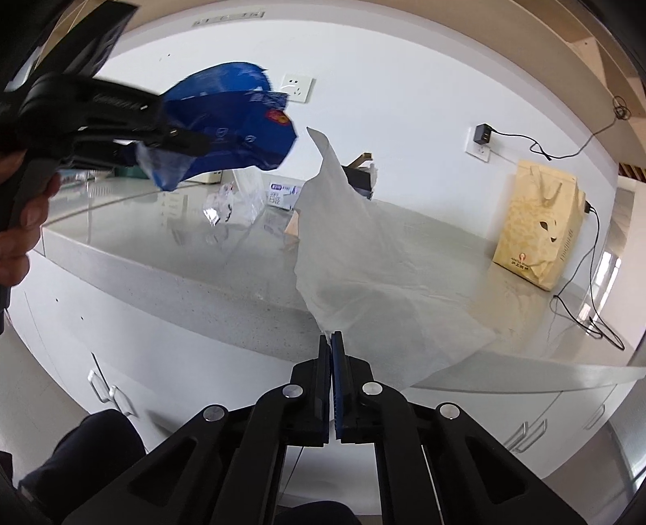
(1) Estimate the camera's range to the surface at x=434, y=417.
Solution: 2.3 in.
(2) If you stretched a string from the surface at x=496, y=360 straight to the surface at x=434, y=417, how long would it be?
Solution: 6.7 in.
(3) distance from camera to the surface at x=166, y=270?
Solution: 6.8 in.
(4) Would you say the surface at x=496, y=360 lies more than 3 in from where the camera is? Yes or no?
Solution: Yes.
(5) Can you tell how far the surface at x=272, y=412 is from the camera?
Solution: 2.4 in.
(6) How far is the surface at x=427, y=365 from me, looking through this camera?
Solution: 6.4 in.
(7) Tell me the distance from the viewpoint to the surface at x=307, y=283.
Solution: 7.0 in.
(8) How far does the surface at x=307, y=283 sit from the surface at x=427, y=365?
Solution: 4.3 in.
